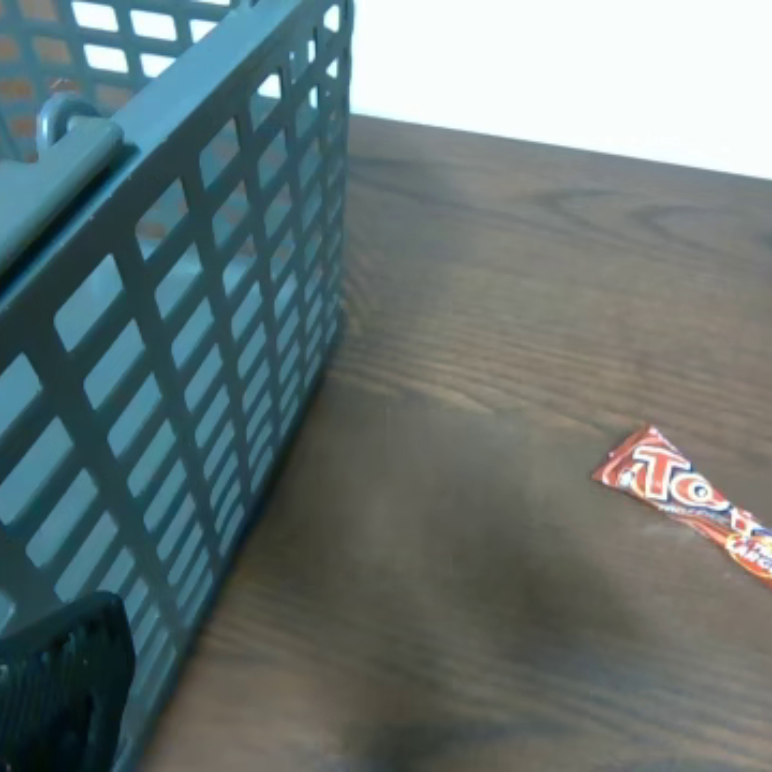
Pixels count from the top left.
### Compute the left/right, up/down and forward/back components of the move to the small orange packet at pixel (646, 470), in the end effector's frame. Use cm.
Go 11.2 cm to the right, 15.5 cm down and 27.9 cm forward.

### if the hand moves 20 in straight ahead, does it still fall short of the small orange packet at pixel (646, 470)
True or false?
false

